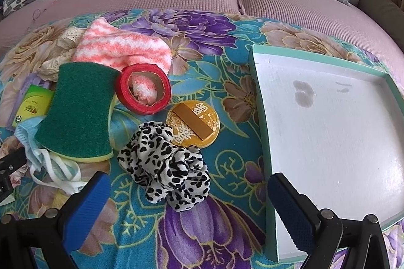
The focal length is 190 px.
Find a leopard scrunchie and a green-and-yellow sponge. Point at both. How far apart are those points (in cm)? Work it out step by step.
Leopard scrunchie: pixel (166, 169), depth ≈ 12.1 cm
Green-and-yellow sponge: pixel (76, 113), depth ≈ 15.0 cm
Difference in the image plane ≈ 9.3 cm
Depth difference = 15.0 − 12.1 = 2.9 cm
Total distance = √(difference in the image plane² + depth difference²) = √(9.3² + 2.9²) = 9.7 cm
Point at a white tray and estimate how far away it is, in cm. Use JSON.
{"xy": [338, 132], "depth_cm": 17.0}
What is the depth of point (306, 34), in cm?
28.8
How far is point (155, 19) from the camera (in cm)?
31.4
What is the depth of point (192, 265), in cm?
11.8
